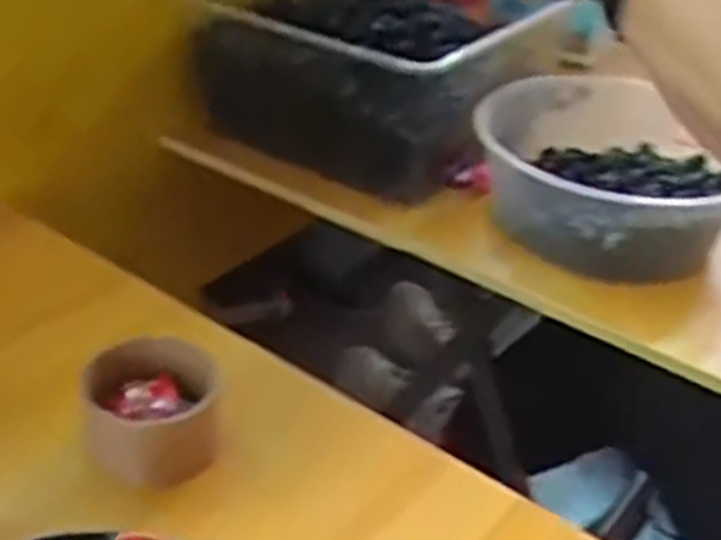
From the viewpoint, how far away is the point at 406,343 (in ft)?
4.392

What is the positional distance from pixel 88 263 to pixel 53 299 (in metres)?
0.047

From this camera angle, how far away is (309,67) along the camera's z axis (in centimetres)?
86.4

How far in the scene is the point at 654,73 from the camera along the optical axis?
691mm

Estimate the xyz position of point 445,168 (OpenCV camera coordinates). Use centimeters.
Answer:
(7.7, -9.1, 88.4)

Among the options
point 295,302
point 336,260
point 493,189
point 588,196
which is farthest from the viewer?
point 295,302

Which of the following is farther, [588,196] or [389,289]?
[389,289]

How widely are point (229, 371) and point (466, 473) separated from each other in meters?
0.181

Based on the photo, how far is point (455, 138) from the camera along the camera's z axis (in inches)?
34.27

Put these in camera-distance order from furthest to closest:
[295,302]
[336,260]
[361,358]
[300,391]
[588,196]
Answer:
[295,302], [336,260], [361,358], [588,196], [300,391]

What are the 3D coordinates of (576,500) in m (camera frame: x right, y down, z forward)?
(0.280, 0.299, 1.268)

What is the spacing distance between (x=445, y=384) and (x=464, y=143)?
0.432 meters

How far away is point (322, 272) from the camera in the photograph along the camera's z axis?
1495mm

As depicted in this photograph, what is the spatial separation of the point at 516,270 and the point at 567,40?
0.433 metres

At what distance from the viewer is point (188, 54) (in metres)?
0.964

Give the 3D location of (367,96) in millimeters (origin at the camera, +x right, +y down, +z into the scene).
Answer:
(6, -148, 836)

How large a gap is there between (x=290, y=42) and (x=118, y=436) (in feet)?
1.403

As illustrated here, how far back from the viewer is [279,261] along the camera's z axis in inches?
60.15

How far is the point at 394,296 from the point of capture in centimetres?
146.2

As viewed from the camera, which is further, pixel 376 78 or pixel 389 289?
pixel 389 289

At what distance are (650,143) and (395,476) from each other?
432mm

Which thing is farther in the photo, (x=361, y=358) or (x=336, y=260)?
(x=336, y=260)

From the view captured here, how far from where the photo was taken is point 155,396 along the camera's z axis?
1.969 feet
